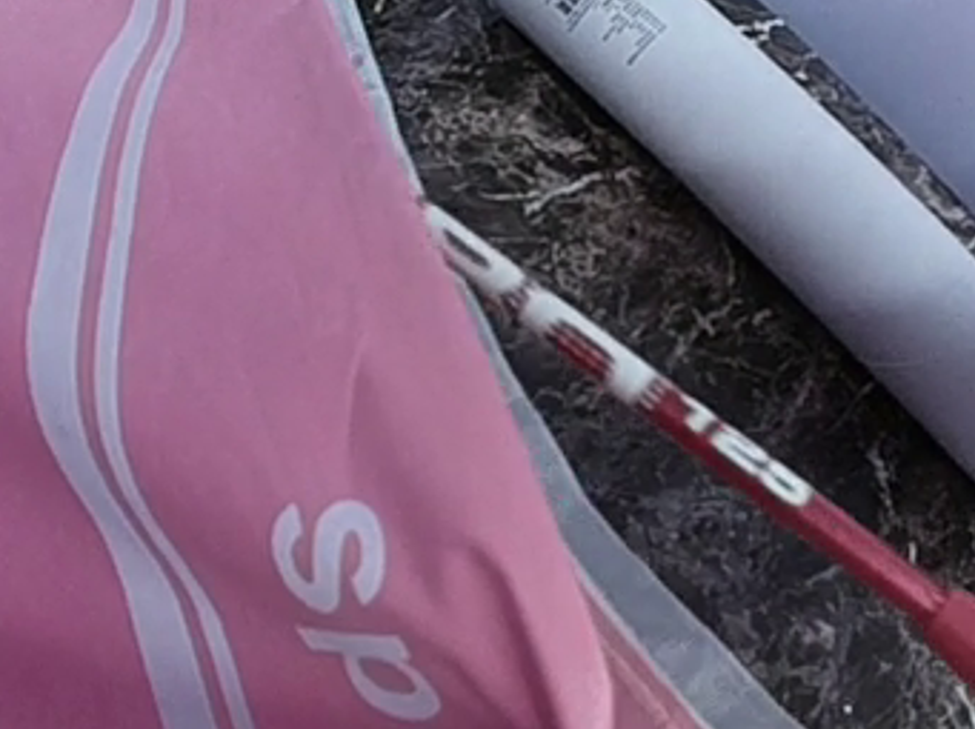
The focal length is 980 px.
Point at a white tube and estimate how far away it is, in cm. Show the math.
Pixel: (790, 181)
Endpoints: (812, 308), (917, 203)
Span in pixels = sqrt((917 - 812)**2 + (308 - 203)**2) = 148 px
Actual span ~ 6.1 cm
Depth = focal length * actual span / span in pixels = 980 * 6.1 / 148 = 40.4 cm
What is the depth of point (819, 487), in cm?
35.2
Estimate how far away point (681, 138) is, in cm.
39.1
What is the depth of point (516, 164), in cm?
38.4
